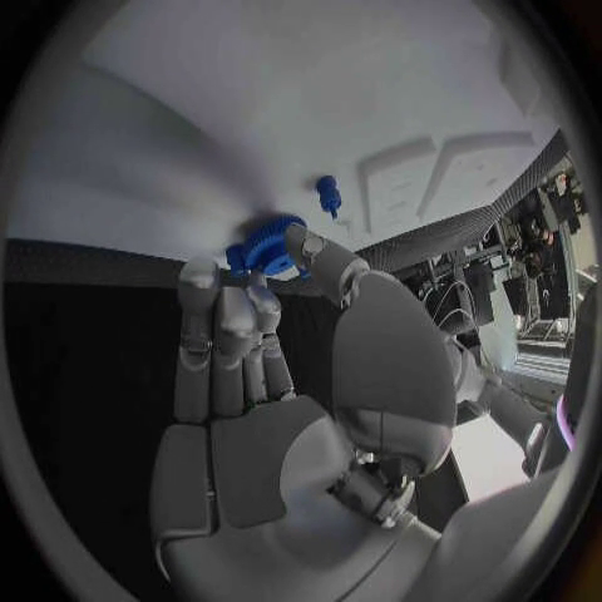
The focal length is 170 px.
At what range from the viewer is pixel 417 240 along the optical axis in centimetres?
27.1

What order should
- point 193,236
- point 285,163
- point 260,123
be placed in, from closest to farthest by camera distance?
point 260,123 < point 285,163 < point 193,236

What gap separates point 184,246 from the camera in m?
0.122

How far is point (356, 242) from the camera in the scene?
221mm

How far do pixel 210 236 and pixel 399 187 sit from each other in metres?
0.152

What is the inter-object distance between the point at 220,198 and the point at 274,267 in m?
0.069

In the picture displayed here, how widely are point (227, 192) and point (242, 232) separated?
0.149 feet

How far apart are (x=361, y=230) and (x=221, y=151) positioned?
0.167 meters

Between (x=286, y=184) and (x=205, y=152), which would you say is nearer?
(x=205, y=152)

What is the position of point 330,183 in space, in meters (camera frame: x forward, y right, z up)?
(0.096, 0.022, 0.059)

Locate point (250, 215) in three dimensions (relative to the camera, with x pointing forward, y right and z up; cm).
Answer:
(11.6, -3.3, 5.0)

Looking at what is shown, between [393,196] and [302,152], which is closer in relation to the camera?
[302,152]

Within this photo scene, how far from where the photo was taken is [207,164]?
2.63 inches

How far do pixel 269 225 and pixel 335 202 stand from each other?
5.4 centimetres

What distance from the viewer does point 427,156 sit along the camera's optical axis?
7.5 cm

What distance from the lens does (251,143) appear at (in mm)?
65

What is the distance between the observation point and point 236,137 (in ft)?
0.194

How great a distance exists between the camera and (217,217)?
0.349 feet

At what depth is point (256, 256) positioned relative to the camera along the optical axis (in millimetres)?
137

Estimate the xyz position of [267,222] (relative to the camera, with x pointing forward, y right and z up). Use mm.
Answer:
(131, -23, 51)

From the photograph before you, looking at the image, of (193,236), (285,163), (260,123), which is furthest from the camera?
(193,236)

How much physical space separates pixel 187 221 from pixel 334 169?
101 millimetres

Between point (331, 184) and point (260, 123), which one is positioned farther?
point (331, 184)
